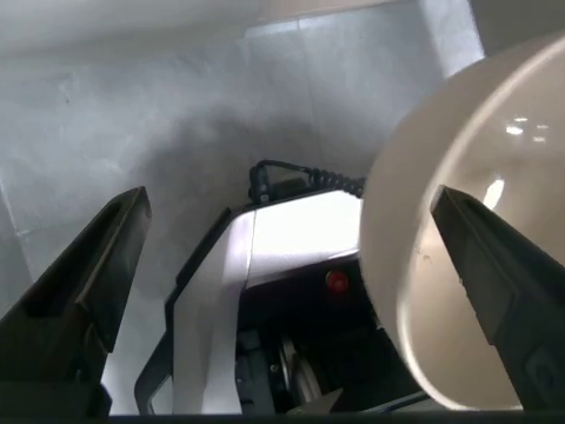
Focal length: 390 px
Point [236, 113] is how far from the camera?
0.657 meters
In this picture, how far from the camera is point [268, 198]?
0.486 meters
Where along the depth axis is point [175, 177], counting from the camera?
0.659 meters
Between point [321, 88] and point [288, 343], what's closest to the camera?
Point [288, 343]
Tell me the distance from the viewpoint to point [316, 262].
0.495 meters
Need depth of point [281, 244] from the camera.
0.480 meters
